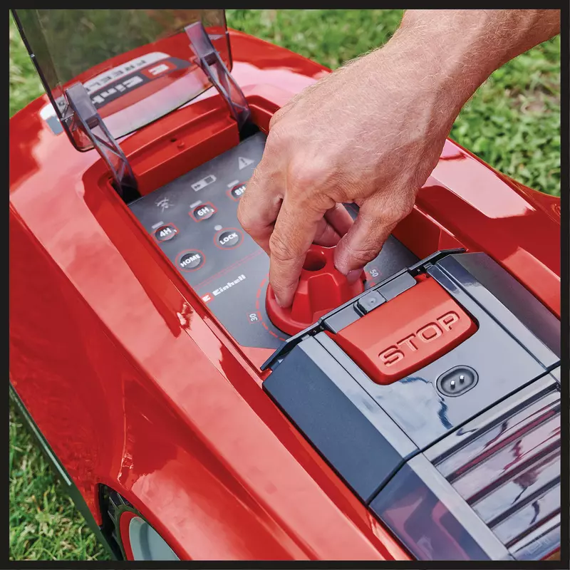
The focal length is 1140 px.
Input: How far off is the red lawn mower body from whoever took this picture?
Output: 0.838 m
Input: is the grey plastic housing at (430, 413) more distant from the lens than the clear hinged cover
(Y/N)
Output: N
Input: Is the point at (31, 296) or the point at (442, 56) the nearer one?
Output: the point at (442, 56)
